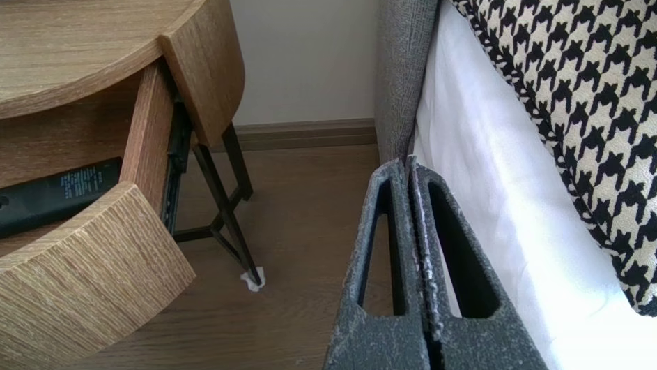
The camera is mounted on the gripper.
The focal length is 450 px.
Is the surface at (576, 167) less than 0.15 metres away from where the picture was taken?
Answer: nope
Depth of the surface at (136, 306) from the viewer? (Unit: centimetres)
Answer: 37.9
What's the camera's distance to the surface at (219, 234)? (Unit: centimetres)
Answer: 105.7
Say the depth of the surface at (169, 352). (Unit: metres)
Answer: 0.958
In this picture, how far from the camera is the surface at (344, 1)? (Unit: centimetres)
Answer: 89.2
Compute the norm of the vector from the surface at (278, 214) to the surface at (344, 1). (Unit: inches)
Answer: 21.1
